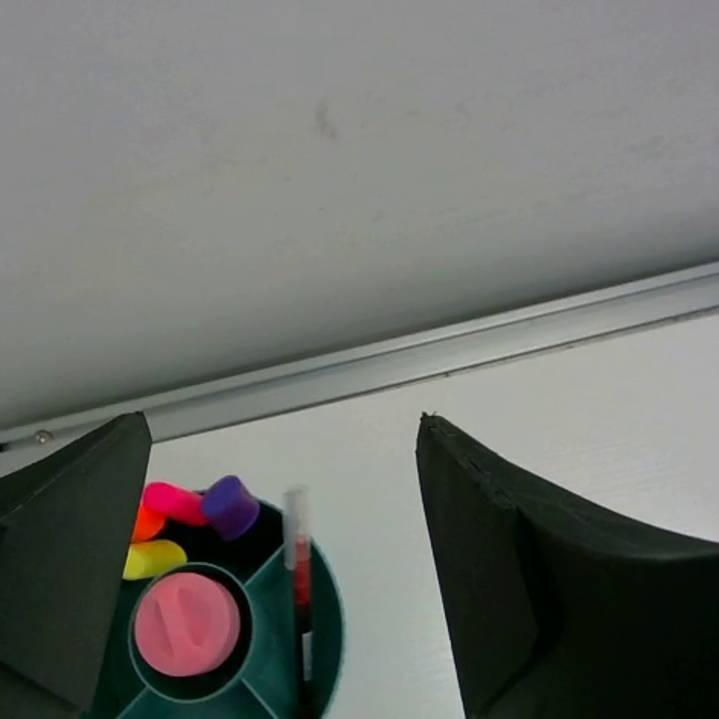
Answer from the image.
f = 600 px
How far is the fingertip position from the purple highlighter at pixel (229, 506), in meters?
That's about 0.165 meters.
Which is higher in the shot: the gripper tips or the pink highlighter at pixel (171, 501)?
In the shot, the gripper tips appear higher than the pink highlighter at pixel (171, 501).
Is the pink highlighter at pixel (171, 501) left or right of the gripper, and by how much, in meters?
Close to 0.061 meters to the left.
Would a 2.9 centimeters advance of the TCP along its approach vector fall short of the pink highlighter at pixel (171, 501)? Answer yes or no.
Yes.
